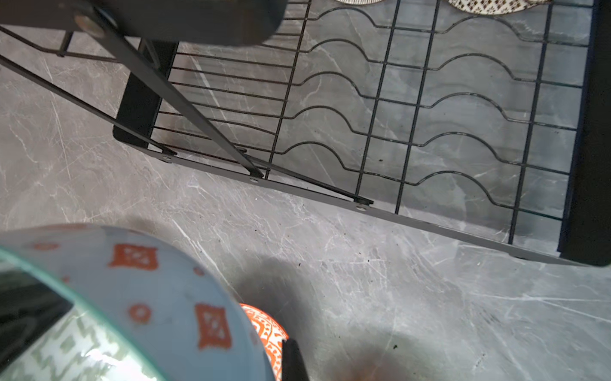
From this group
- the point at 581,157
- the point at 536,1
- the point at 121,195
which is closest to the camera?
the point at 581,157

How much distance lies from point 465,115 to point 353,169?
113 millimetres

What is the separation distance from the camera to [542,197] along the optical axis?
0.913 feet

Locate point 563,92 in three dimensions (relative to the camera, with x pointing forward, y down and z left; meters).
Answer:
(0.285, -0.081, -0.225)

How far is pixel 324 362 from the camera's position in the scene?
0.926 ft

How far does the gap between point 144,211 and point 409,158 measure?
11.82 inches

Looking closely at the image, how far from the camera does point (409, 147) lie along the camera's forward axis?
0.29m

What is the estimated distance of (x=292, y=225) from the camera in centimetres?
30.5

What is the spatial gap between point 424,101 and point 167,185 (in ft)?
0.96

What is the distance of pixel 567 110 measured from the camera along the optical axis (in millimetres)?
284

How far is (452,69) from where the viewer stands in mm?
303

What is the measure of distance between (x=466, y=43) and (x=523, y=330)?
0.25 m

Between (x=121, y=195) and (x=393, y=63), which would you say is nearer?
(x=393, y=63)

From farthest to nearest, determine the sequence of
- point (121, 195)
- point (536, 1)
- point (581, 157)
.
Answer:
point (121, 195)
point (536, 1)
point (581, 157)

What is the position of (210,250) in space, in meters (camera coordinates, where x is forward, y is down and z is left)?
(0.312, 0.062, 0.107)

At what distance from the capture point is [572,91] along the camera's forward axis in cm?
28.5

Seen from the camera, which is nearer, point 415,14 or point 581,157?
point 581,157

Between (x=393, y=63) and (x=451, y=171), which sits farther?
(x=393, y=63)

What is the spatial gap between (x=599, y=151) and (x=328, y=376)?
27.4cm

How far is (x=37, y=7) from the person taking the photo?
0.08m

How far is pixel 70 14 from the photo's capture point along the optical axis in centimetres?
7.6

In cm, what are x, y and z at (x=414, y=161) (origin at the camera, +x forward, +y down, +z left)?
(29.6, -2.6, -10.3)

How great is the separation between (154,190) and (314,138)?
199mm
